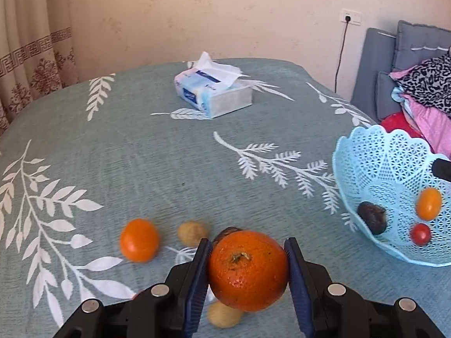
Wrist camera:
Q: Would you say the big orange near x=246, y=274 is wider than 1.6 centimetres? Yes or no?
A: yes
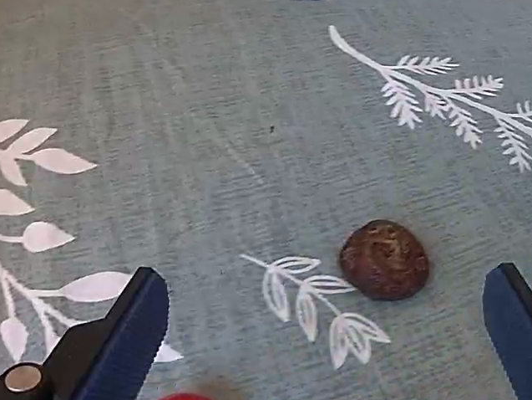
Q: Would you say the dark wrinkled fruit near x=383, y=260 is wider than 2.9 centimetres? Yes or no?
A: yes
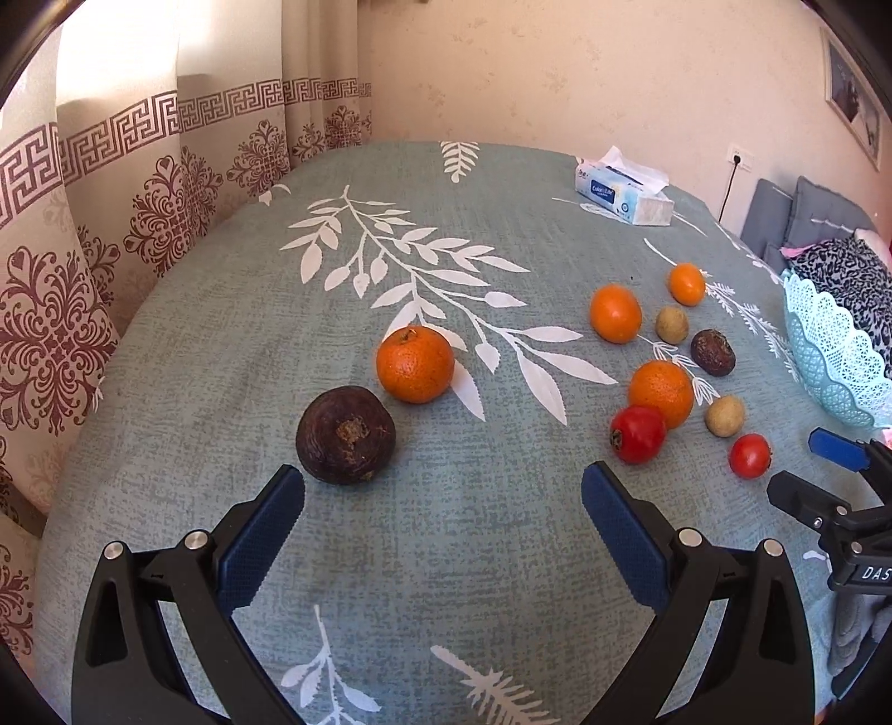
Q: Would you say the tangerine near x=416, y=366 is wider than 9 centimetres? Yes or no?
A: no
